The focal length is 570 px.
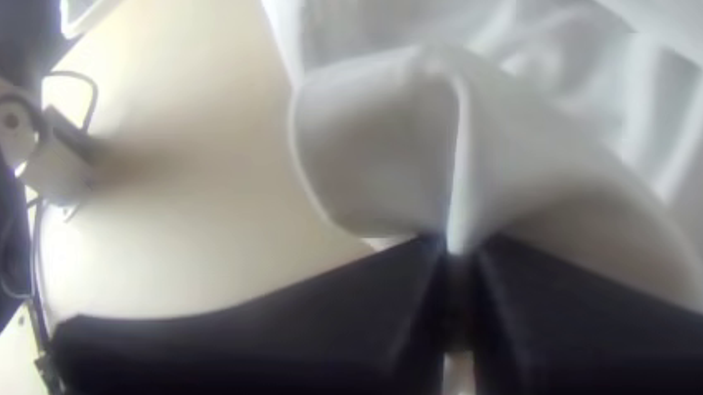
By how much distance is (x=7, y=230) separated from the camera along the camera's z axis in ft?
1.612

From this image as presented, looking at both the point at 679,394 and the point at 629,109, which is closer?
the point at 679,394

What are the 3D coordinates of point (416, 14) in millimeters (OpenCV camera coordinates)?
(44, -130, 387)

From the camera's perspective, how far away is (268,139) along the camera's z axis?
0.400 m

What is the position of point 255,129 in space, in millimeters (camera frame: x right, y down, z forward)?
(-71, -48, 412)

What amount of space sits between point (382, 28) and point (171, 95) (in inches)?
8.60

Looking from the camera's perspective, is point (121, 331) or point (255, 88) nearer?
point (121, 331)

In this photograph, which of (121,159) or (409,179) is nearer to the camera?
(409,179)

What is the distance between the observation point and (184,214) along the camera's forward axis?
1.331 feet

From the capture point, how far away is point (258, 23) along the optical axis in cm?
48.3

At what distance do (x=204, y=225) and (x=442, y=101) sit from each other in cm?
31.6

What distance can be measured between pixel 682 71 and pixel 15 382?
1.821 feet

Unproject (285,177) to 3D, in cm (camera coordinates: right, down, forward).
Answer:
(-4.4, -1.2, 37.4)

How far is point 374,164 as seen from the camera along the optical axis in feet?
0.371

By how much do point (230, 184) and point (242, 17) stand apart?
0.617 ft

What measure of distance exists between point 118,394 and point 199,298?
325 millimetres

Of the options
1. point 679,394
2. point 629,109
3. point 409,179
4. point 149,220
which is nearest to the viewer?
point 679,394

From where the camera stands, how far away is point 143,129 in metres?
0.492

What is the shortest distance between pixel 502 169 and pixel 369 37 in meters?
0.305

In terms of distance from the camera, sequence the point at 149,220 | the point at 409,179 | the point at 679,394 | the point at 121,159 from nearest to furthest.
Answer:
the point at 679,394 → the point at 409,179 → the point at 149,220 → the point at 121,159

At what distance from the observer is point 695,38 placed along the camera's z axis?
9.79 inches

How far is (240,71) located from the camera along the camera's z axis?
1.502 feet

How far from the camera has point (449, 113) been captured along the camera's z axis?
0.100 m
